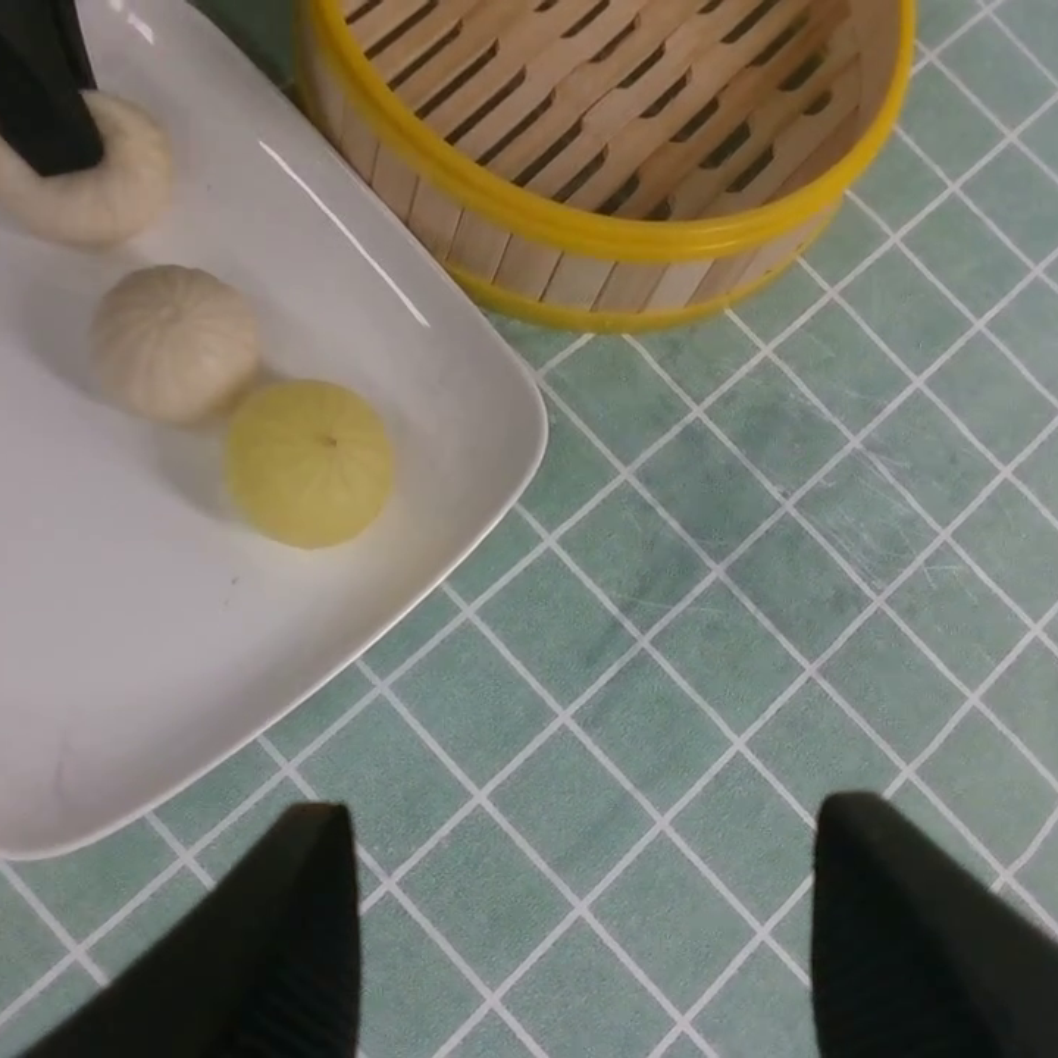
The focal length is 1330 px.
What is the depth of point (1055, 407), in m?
0.535
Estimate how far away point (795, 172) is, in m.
0.493
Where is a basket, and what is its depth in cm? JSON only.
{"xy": [614, 149], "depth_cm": 49.6}
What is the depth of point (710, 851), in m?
0.447
